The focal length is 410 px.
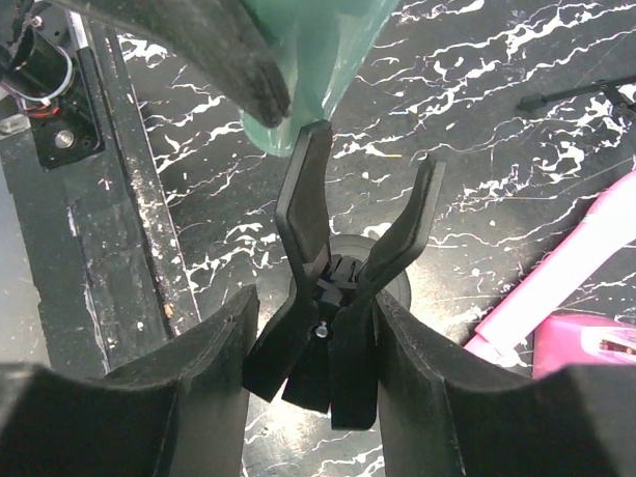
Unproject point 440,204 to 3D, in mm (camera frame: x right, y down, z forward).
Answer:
(115, -32, 382)

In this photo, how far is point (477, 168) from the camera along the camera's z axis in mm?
385

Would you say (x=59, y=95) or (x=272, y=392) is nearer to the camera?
(x=272, y=392)

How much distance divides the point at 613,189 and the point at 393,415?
0.343 m

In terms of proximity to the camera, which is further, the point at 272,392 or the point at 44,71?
the point at 44,71

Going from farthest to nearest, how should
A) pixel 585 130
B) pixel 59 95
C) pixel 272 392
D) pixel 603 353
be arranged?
pixel 59 95 → pixel 585 130 → pixel 603 353 → pixel 272 392

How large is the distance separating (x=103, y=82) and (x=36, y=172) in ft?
0.394

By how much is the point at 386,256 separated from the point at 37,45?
0.445 m

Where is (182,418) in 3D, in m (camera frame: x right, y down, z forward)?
(-0.022, 0.029, 0.065)

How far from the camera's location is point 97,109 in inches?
17.19

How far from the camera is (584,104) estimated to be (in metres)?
0.387

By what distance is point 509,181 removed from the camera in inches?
14.95

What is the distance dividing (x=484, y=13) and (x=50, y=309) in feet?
1.733

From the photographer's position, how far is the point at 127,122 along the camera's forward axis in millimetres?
431

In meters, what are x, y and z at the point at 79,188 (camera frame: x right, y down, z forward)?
(-0.249, -0.052, 0.423)

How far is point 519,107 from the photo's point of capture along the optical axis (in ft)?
1.280

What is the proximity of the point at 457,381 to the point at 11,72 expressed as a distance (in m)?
0.472

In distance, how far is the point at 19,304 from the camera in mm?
405

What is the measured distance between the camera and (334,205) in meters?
0.391

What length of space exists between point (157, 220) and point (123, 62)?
0.605ft

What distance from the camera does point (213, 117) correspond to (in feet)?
1.379

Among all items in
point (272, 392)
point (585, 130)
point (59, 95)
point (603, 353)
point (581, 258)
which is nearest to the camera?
point (272, 392)

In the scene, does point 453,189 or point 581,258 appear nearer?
point 581,258
